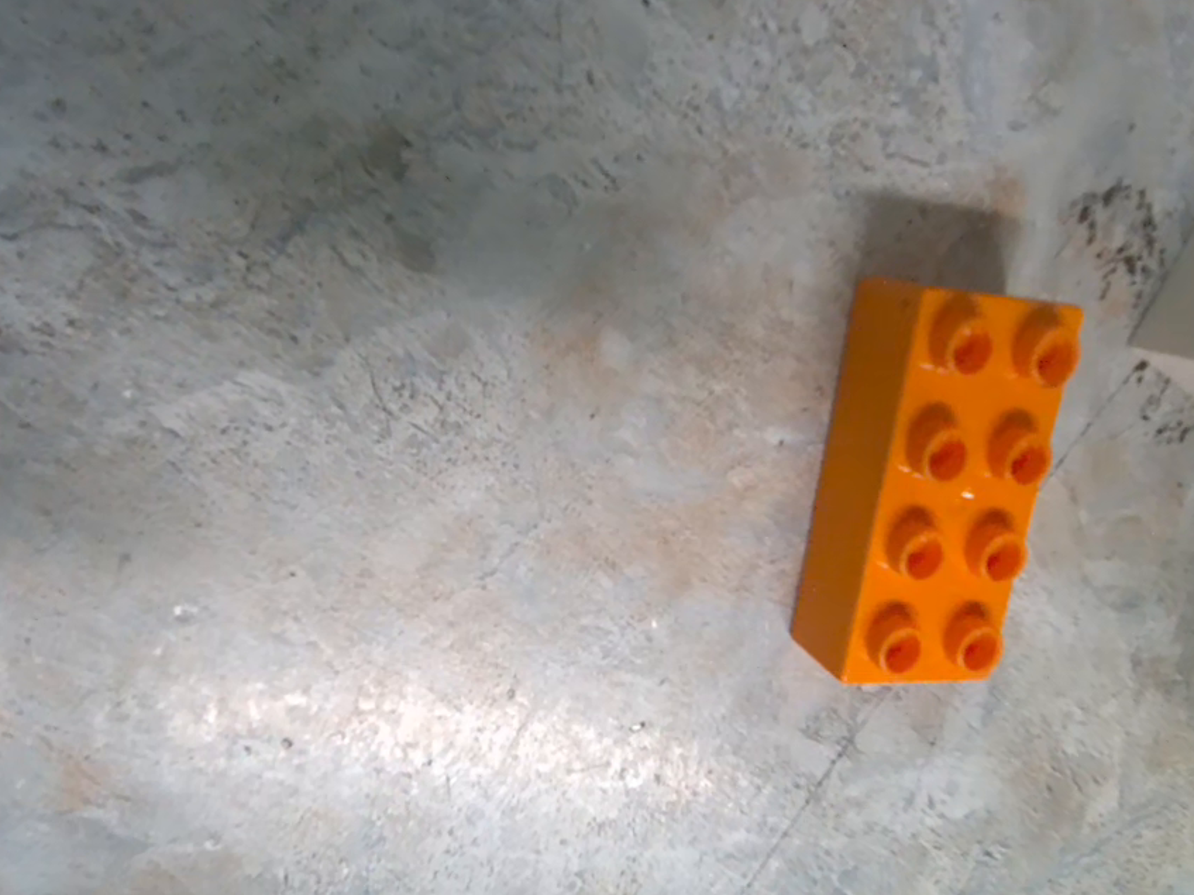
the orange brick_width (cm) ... 3.6
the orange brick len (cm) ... 6.1
